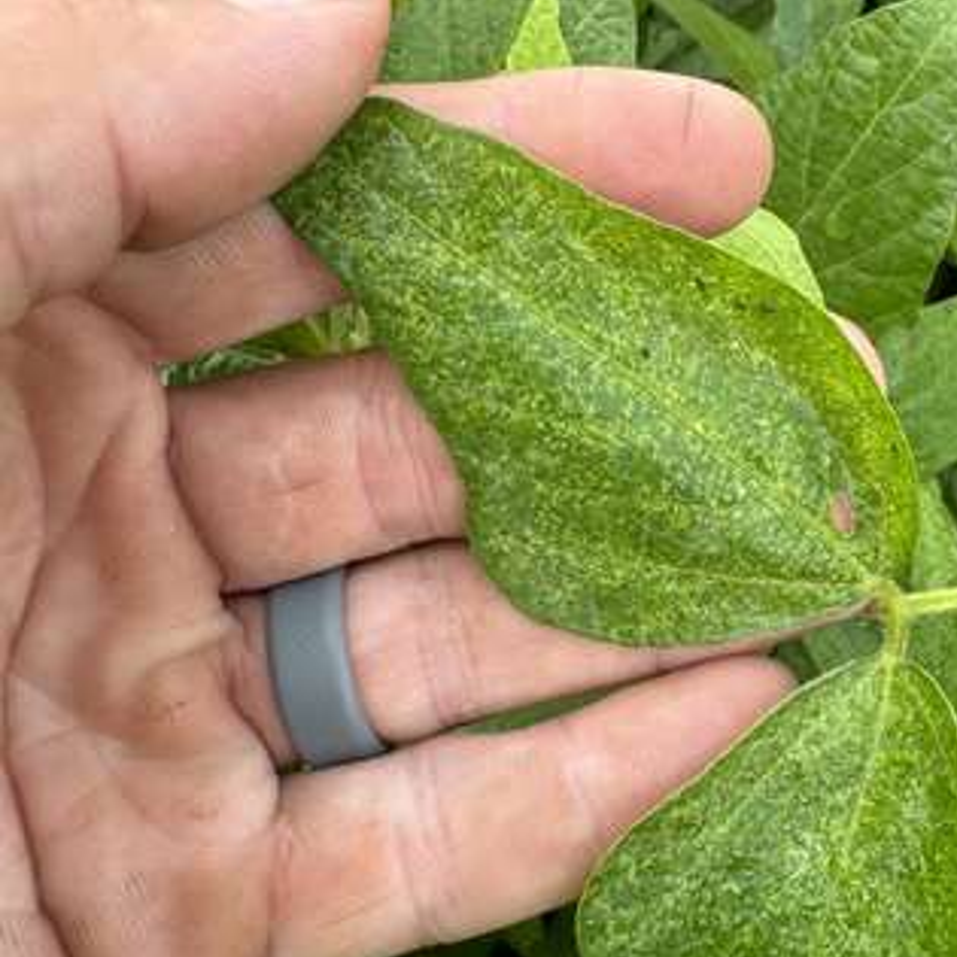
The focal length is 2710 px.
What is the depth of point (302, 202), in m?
0.30
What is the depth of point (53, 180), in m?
0.29
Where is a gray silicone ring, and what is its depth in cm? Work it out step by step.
Pixel: (317, 672)
Edge pixels: (299, 581), (338, 764)
Size in the image = sqrt((338 - 299)**2 + (764 - 581)**2) = 187 px
True size ~ 2.4 cm
Distance = focal length * true size / size in the image = 2710 * 2.4 / 187 = 34.8 cm
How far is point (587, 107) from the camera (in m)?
0.32
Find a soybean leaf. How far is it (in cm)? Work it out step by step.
Pixel: (612, 390)
Edge pixels: (326, 159), (867, 590)
Size in the image = sqrt((867 - 326)**2 + (590 - 159)**2) = 692 px
True size ~ 7.4 cm
Distance = focal length * true size / size in the image = 2710 * 7.4 / 692 = 29.0 cm
